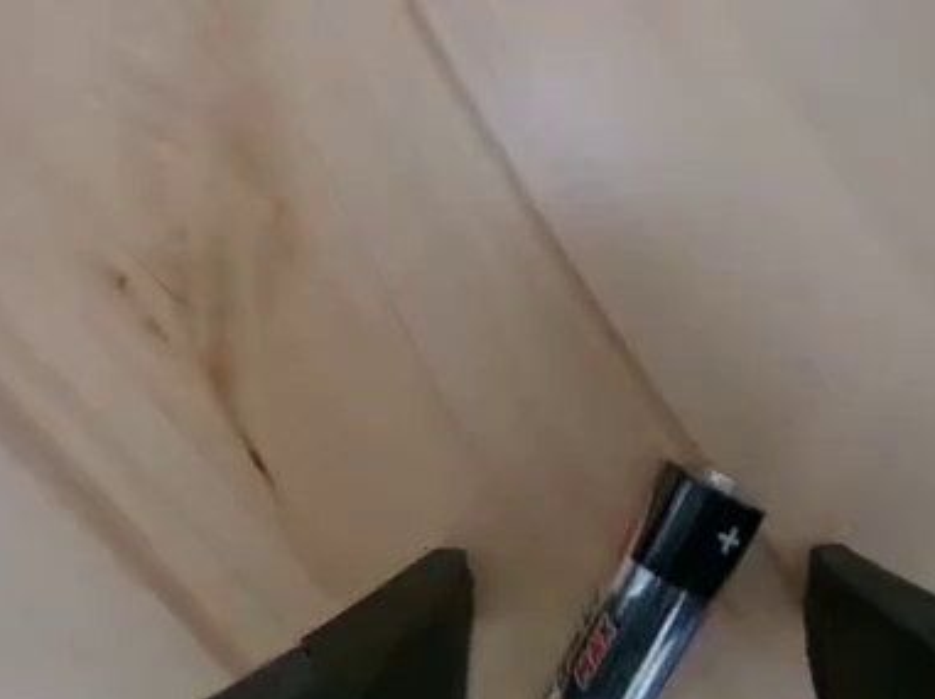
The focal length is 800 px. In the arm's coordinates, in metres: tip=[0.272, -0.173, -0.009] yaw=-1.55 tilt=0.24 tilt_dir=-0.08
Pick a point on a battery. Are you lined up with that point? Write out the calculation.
Battery: at (695, 535)
Going straight down, the gripper lands at: (633, 579)
Gap right in the picture ≈ 0.006 m
Gap up in the picture ≈ 0.009 m
Picture right, in the arm's axes = (cos(yaw), sin(yaw)) = (cos(-1.55), sin(-1.55)) = (0.021, -1.000)
Picture up, in the arm's axes = (-sin(yaw), cos(yaw)) = (1.000, 0.021)
Move = gap right × picture right + gap up × picture up = 0.006 × (0.021, -1.000) + 0.009 × (1.000, 0.021) = (0.009, -0.006) m
New position = tip + move = (0.272, -0.173) + (0.009, -0.006) = (0.281, -0.179) m
Length of the move = √(0.009² + (-0.006)²) = 0.011 m
Lined up (within 0.02 m)? 0.011 < 0.02, so yes
